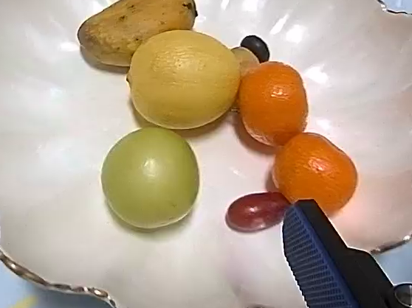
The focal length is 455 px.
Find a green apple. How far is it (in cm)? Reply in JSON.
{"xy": [149, 179], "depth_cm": 20.1}
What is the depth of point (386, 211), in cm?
19.3
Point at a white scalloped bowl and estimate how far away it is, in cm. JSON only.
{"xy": [28, 117], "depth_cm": 25.9}
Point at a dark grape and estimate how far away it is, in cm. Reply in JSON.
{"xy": [254, 48], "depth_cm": 27.8}
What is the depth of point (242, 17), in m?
0.314
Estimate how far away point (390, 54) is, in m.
0.248
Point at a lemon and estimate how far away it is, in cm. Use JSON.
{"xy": [183, 79], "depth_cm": 22.8}
